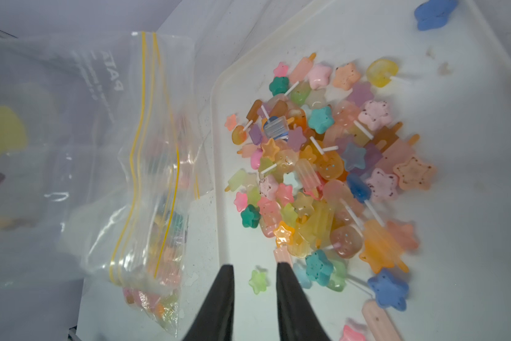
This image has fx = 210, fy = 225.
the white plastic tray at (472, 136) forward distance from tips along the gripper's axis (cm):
6.6
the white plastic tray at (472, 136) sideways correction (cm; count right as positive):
+14.5
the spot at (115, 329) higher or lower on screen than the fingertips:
lower
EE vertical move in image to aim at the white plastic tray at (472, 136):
up
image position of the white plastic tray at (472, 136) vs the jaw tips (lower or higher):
higher
